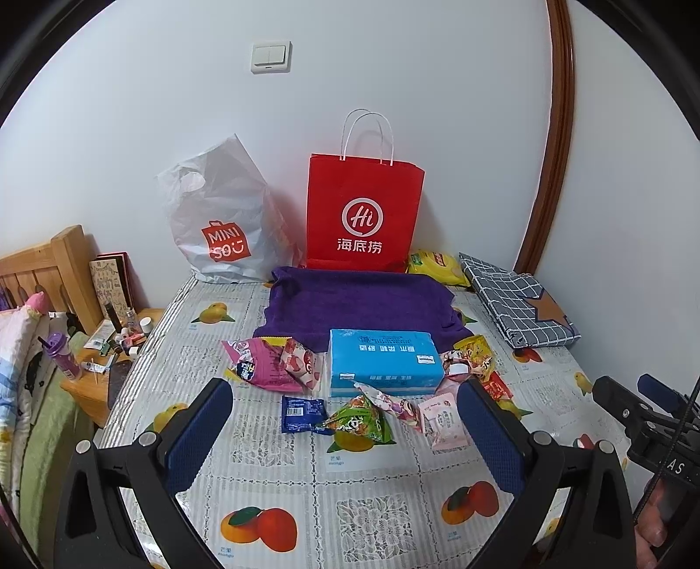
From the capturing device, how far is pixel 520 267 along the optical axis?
2.438 feet

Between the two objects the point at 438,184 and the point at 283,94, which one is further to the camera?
the point at 438,184

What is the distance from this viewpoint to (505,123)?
1.651ft

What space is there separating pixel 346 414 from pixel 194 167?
1.460 ft

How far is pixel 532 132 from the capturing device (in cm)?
51.1

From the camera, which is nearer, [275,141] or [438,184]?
[275,141]

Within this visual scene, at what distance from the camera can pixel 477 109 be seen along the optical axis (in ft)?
1.60

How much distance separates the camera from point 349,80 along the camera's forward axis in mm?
448

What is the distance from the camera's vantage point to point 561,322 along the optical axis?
512 millimetres

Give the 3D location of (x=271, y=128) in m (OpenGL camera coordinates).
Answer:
(-0.166, 0.400, -0.500)

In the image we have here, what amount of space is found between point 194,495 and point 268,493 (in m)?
0.09

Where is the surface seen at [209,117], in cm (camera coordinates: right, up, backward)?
(-31.6, 43.5, -45.8)

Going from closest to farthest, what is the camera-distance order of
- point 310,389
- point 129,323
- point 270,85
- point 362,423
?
point 362,423 < point 310,389 < point 270,85 < point 129,323

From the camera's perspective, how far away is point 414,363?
34.8 centimetres

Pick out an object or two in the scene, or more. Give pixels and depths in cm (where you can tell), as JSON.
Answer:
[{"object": "cluttered nightstand", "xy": [105, 350]}, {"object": "blue tissue pack", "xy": [381, 363], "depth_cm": 34.3}, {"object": "dark blue packet", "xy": [304, 412], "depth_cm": 31.5}, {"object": "red paper bag", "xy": [363, 210], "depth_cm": 52.3}, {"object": "purple towel", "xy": [359, 302], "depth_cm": 54.9}, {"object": "white plastic bag", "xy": [219, 219], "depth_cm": 45.5}]

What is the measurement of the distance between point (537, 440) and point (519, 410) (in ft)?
1.26

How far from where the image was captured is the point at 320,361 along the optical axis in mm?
412

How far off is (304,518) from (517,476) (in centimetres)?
25.6
